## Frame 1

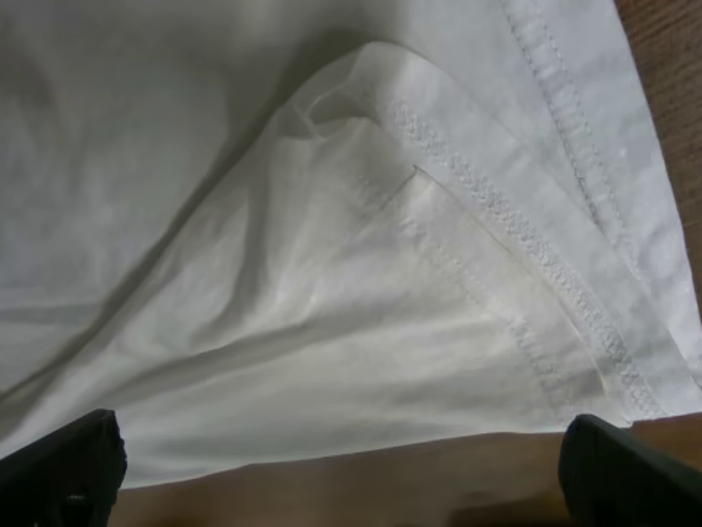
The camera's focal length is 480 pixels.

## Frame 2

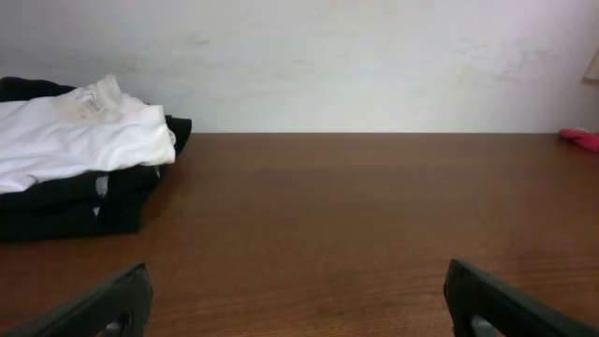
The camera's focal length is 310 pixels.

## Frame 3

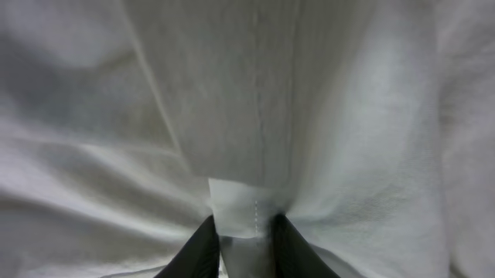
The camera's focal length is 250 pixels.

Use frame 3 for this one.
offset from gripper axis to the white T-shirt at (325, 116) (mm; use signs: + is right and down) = (29, -39)
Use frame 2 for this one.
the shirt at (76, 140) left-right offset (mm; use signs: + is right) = -262
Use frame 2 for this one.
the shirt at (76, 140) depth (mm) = 351
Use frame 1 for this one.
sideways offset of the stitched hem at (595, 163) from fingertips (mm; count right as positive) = 67
